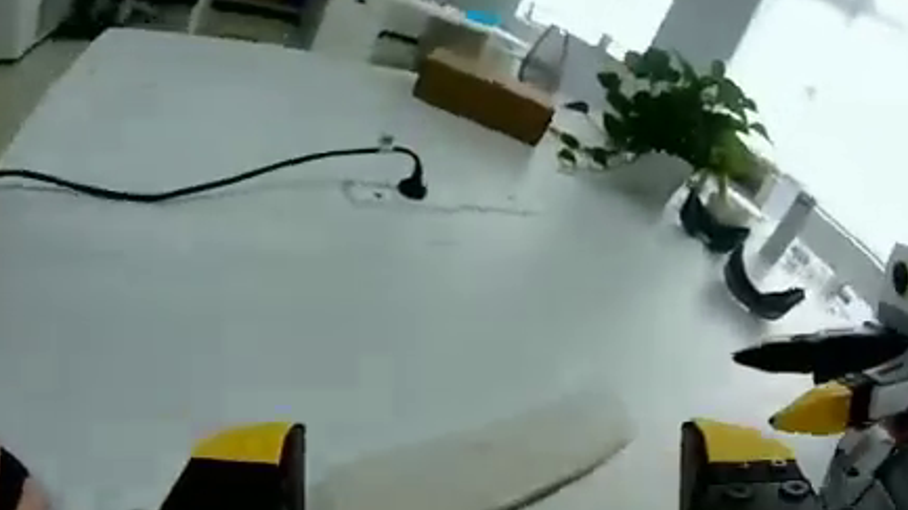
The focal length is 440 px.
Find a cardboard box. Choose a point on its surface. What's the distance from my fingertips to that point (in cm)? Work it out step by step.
Where the fingertips would meet: at (501, 396), depth ≈ 12.4 cm
Cardboard box: at (458, 85), depth ≈ 89.5 cm
Forward = object depth − fingertip depth = 89.5 − 12.4 = 77.1 cm
Right of the fingertips ≈ -10.7 cm
Down from the fingertips ≈ -34.3 cm
Straight-line distance = √(forward² + right² + down²) = √(77.1² + (-10.7)² + (-34.3)²) = 85.1 cm
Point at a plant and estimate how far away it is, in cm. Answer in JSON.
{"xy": [682, 114], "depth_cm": 90.7}
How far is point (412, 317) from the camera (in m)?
0.38
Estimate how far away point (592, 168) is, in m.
0.93
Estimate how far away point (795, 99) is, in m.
2.12
